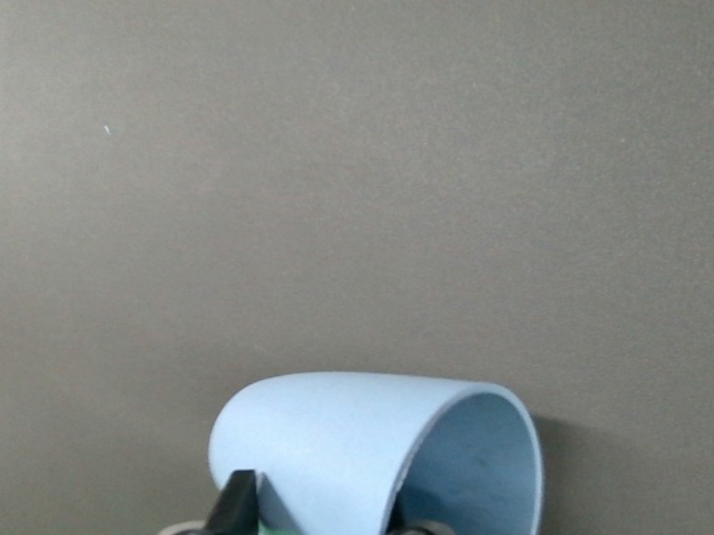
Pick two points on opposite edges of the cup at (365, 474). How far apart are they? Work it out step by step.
Actual span ≈ 8.3 cm
Edge pixels: (261, 520), (522, 406)
Apparent span = √((522 - 261)² + (520 - 406)²) = 285 px
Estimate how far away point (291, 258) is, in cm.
24.4
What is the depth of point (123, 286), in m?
0.311
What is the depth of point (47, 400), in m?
0.358
